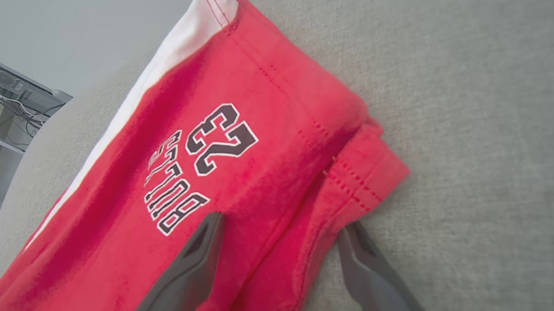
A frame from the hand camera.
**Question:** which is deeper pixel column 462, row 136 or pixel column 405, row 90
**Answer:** pixel column 405, row 90

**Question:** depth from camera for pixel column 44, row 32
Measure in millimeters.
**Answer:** 656mm

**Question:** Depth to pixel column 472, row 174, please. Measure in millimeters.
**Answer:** 100mm

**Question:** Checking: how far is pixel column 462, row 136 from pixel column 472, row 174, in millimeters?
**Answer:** 16mm

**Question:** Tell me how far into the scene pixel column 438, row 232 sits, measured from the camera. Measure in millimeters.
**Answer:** 97mm

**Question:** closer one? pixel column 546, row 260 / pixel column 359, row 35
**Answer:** pixel column 546, row 260

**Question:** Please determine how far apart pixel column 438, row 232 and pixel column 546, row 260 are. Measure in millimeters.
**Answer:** 30mm

